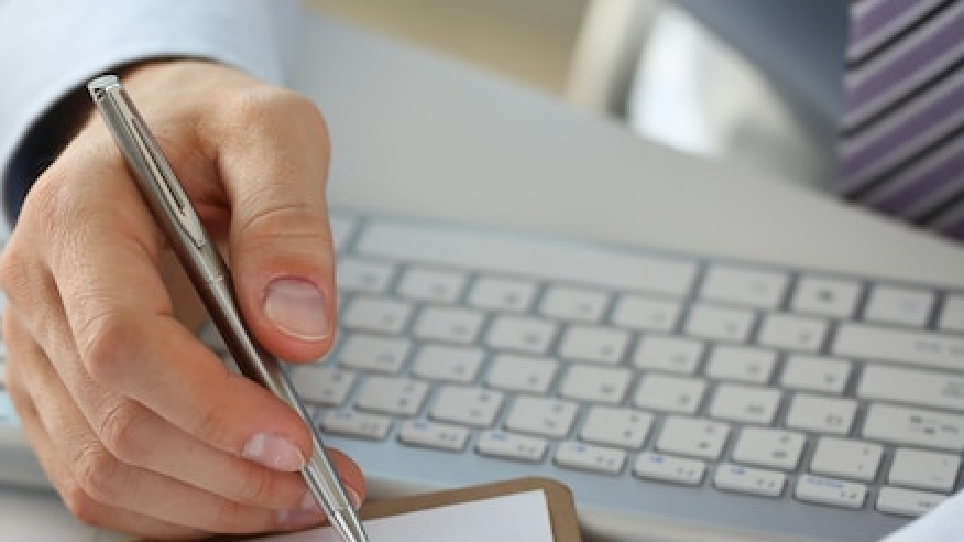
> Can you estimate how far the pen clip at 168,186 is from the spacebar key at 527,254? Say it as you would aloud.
One hundred fifty-four millimetres
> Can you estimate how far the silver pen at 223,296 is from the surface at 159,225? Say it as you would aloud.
Thirty-four millimetres
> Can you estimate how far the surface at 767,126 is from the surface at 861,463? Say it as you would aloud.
Two hundred eighty-seven millimetres
